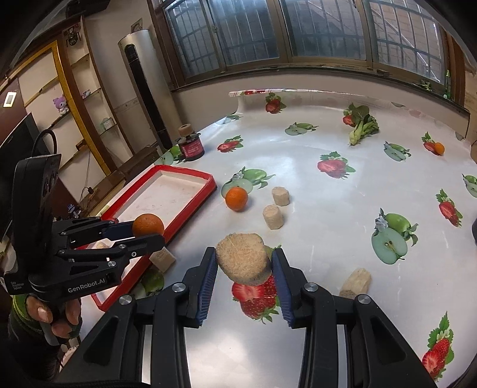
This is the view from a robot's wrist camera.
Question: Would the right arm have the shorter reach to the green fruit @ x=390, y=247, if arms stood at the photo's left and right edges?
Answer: yes

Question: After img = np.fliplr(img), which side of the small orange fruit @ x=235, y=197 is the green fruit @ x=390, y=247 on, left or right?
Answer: left

